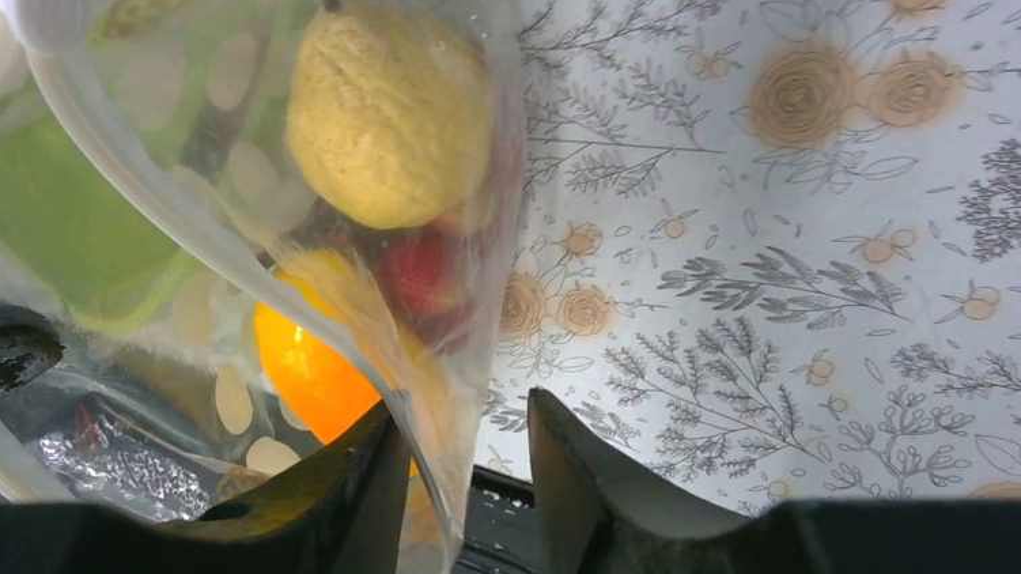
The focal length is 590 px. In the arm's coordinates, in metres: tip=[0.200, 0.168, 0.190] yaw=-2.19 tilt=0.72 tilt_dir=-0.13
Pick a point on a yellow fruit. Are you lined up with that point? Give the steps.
Yellow fruit: pixel (388, 109)
Where the gripper would land if lowered straight down: (604, 283)
Error right in the image ≈ -0.042 m
Error up in the image ≈ 0.076 m
Image right, in the arm's axes = (cos(yaw), sin(yaw)) = (cos(-2.19), sin(-2.19)) = (-0.580, -0.814)
Image up, in the arm's axes = (-sin(yaw), cos(yaw)) = (0.814, -0.580)
Move = error right × image right + error up × image up = -0.042 × (-0.580, -0.814) + 0.076 × (0.814, -0.580) = (0.086, -0.010) m
New position = tip + move = (0.200, 0.168) + (0.086, -0.010) = (0.286, 0.158) m
Distance to move = √(0.086² + (-0.010)²) = 0.087 m
Lined up (within 0.02 m)? 0.087 ≥ 0.02, so no
